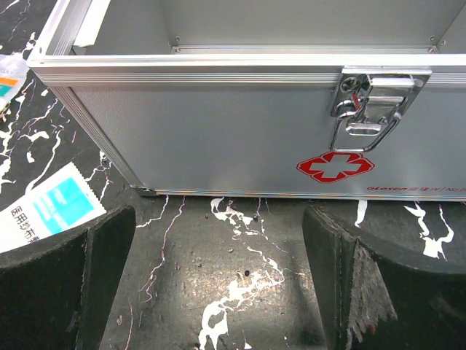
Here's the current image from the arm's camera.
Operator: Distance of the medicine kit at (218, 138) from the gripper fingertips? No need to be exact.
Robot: 38 millimetres
